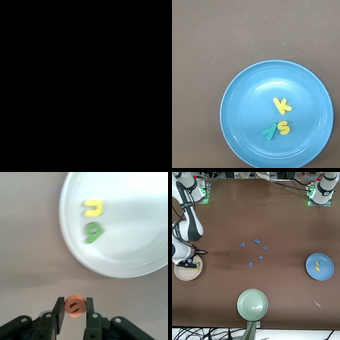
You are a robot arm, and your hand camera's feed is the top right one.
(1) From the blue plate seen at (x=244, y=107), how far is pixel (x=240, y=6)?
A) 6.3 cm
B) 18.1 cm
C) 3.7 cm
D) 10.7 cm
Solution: B
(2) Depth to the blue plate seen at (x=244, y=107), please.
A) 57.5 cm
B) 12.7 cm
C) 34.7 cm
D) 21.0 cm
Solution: A
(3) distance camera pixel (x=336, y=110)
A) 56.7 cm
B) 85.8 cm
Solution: A
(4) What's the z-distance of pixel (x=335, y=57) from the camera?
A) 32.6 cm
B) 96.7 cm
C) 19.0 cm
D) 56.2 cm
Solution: D
